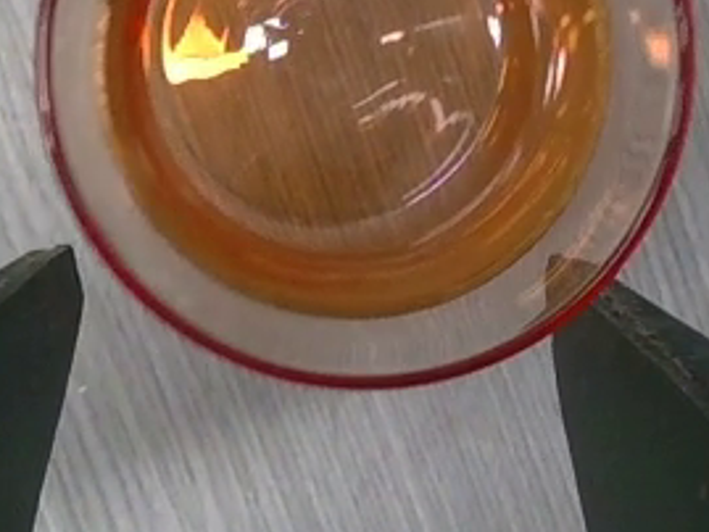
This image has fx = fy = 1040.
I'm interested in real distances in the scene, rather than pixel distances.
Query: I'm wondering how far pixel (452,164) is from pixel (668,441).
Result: 14.3 cm
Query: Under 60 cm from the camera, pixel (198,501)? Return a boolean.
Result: true
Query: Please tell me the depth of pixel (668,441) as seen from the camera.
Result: 10.5 cm
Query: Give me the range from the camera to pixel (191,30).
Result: 23.1 cm
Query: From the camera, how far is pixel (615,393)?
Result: 12.5 cm
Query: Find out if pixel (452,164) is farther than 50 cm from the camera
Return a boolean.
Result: false
